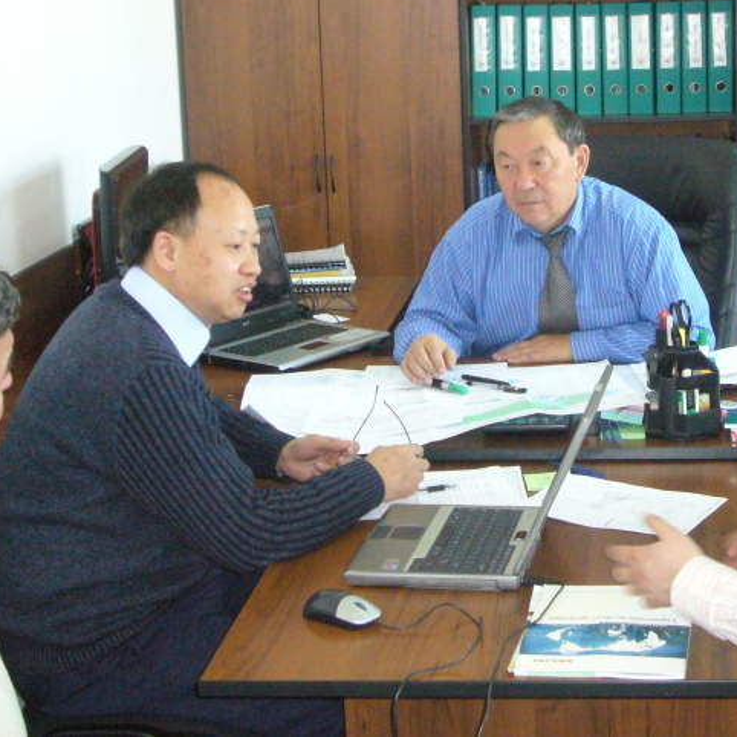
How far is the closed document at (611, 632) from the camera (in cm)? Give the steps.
Opposite edges: (521, 635), (689, 638)
Real size ≈ 21.8 cm
Apparent size = √((689 - 521)² + (638 - 635)²) = 168 px
Focal length ≈ 1710 px
Distance from the camera = focal length · real size / apparent size = 1710 · 21.8 / 168 = 221.9 cm
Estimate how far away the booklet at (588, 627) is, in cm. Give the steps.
Opposite edges: (521, 635), (689, 638)
Real size ≈ 21.8 cm
Apparent size = √((689 - 521)² + (638 - 635)²) = 168 px
Distance from the camera = focal length · real size / apparent size = 1710 · 21.8 / 168 = 221.9 cm
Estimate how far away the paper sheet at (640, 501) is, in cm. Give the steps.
Opposite edges: (558, 494), (707, 518)
Real size ≈ 24.2 cm
Apparent size = √((707 - 558)² + (518 - 494)²) = 151 px
Distance from the camera = focal length · real size / apparent size = 1710 · 24.2 / 151 = 274.1 cm
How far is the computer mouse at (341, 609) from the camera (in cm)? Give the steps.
Opposite edges: (307, 600), (380, 617)
Real size ≈ 10.0 cm
Apparent size = √((380 - 307)² + (617 - 600)²) = 75 px
Distance from the camera = focal length · real size / apparent size = 1710 · 10.0 / 75 = 228.0 cm
